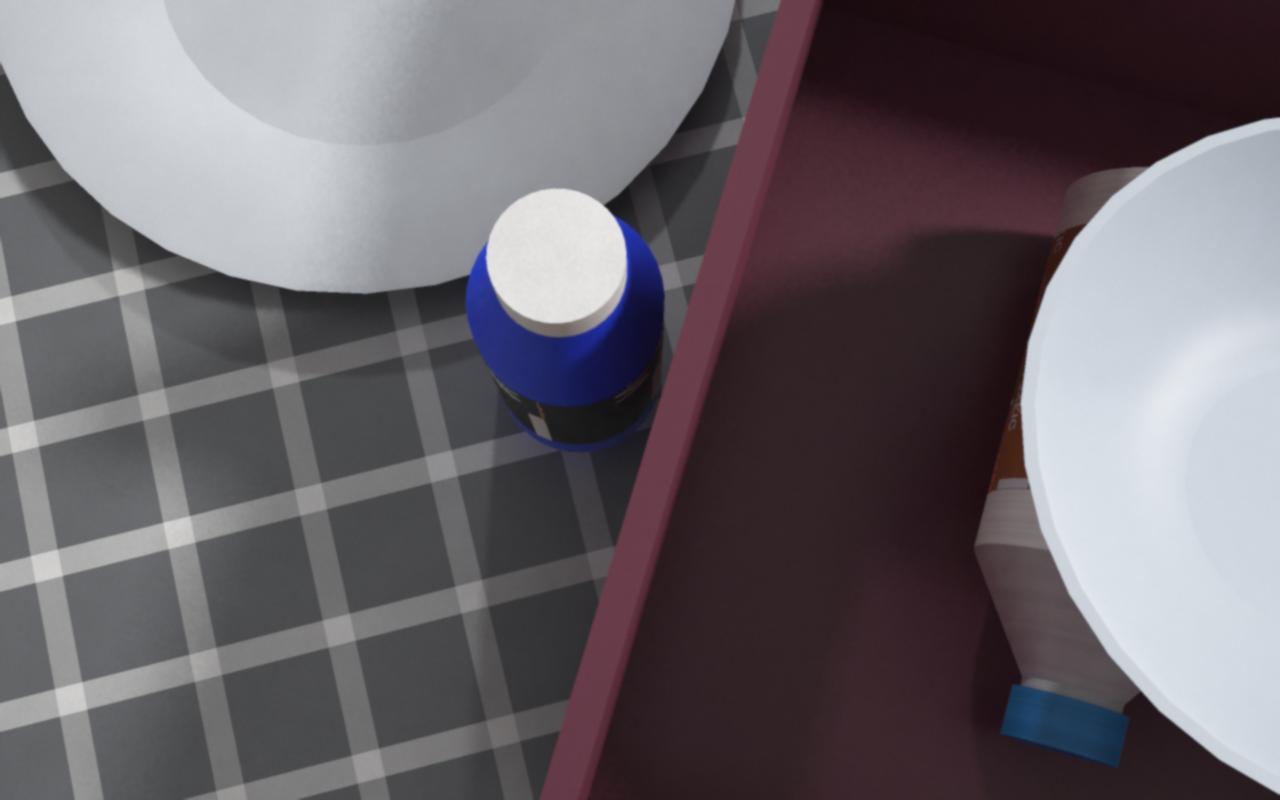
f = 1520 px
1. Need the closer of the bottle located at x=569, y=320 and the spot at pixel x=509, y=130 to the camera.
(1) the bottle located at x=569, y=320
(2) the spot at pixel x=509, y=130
1
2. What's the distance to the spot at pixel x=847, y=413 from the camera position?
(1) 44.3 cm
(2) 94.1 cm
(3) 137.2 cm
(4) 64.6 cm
1
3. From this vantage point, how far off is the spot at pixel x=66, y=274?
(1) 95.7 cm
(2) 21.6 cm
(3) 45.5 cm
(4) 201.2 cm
3
